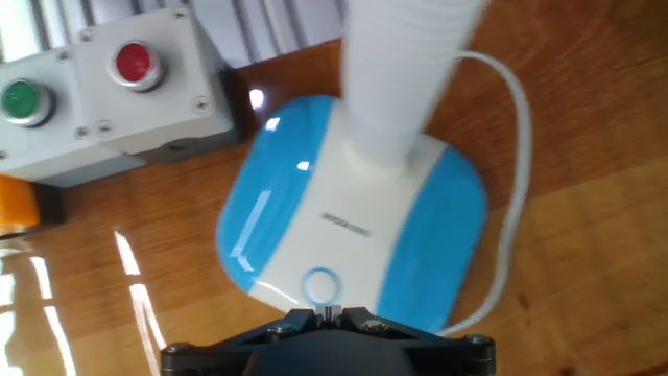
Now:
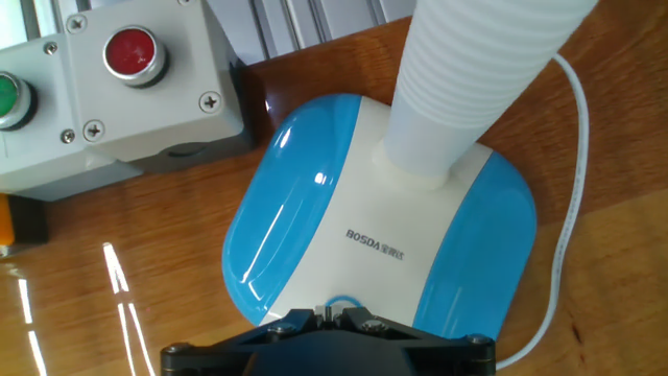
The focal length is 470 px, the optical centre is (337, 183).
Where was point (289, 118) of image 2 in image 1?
[272, 116]
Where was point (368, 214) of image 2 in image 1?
[339, 199]
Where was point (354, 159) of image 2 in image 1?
[327, 152]
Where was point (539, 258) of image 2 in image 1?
[489, 237]
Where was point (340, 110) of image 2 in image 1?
[316, 109]
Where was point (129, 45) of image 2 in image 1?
[132, 57]
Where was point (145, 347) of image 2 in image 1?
[151, 312]
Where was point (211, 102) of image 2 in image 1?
[203, 105]
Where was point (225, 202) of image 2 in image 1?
[218, 188]
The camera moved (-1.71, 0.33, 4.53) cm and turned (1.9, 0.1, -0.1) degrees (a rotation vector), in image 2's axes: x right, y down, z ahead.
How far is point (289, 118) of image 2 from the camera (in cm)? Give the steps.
Same point in image 1: (272, 116)
Lens distortion: small
With the camera's turn undone = (272, 116) rotated by (-1.9, -0.1, 0.1) degrees = (272, 132)
Shift in x = 272 - 289 = -17 px
Pixels from centre = 272 - 337 = -65 px
Depth = (focal length * move right - pixels from centre * move ahead) / shift = (470 * (-1.71) - (-65) * 4.53) / (-17) = (-803.7 - (-294.45)) / (-17) = -509.25 / (-17) = 30.0 cm
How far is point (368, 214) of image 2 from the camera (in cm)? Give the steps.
Same point in image 1: (339, 199)
Lens distortion: small
With the camera's turn undone = (339, 199) rotated by (-1.9, -0.1, 0.1) degrees = (338, 215)
Shift in x = 338 - 368 = -30 px
Pixels from centre = 338 - 337 = 1 px
Depth = (focal length * move right - pixels from centre * move ahead) / shift = (470 * (-1.71) - 1 * 4.53) / (-30) = (-803.7 - 4.53) / (-30) = -808.23 / (-30) = 26.9 cm
